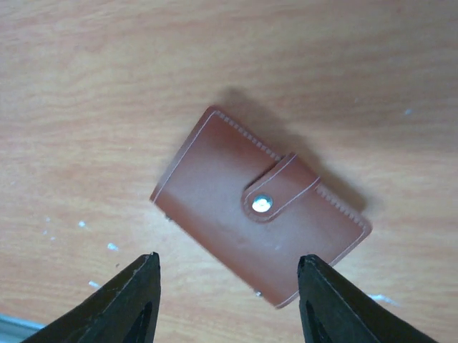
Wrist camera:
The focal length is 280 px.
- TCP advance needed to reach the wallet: 56mm
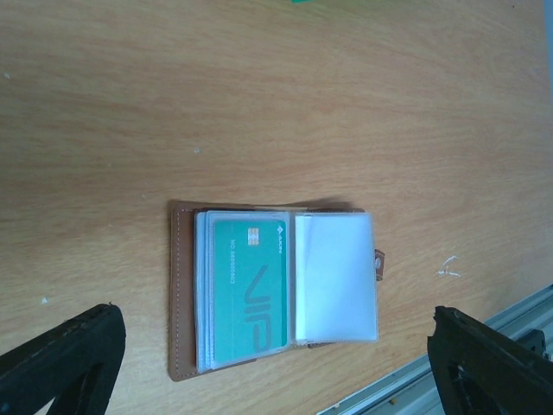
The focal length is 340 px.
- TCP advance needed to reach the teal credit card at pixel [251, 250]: 112mm
